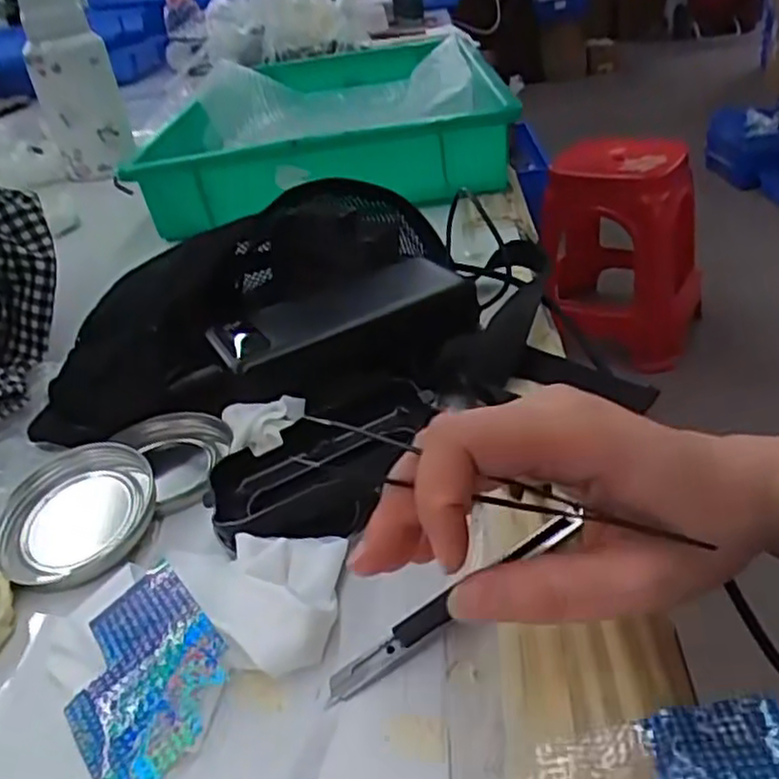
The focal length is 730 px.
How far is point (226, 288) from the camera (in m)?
0.425
